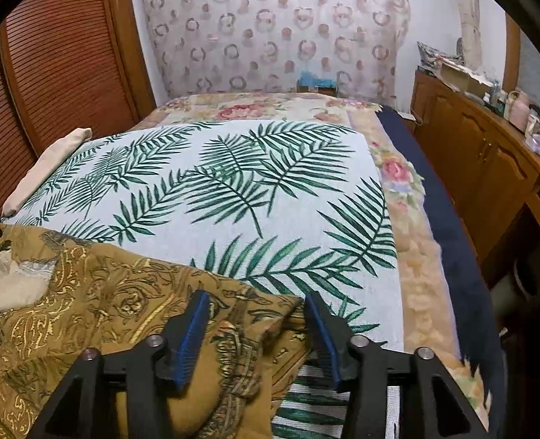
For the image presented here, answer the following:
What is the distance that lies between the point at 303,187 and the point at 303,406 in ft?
0.576

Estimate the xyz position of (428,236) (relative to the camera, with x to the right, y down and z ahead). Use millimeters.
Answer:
(400, 33, 491)

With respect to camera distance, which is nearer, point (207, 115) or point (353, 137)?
point (353, 137)

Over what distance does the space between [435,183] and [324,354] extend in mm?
812

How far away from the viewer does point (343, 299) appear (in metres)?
0.138

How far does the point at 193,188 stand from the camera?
22.3cm

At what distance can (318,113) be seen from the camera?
1.027m

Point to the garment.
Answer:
(107, 304)

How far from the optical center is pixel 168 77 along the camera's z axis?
178.2 centimetres

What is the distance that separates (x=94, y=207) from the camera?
217 mm

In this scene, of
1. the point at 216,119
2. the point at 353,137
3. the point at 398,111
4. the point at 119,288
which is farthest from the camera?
the point at 398,111

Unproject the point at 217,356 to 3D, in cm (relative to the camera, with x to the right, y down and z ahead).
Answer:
(-2.3, 6.1, 9.1)

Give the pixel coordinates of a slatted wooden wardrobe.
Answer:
(51,78)

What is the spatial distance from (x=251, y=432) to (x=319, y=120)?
42.13 inches

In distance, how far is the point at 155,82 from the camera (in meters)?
1.788

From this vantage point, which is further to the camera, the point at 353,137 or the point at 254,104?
the point at 254,104

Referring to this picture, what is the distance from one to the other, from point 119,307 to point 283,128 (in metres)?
0.278

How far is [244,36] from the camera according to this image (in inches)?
58.55

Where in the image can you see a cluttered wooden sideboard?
(485, 161)

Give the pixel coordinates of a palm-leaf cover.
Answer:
[243,191]

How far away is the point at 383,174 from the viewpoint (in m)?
0.657
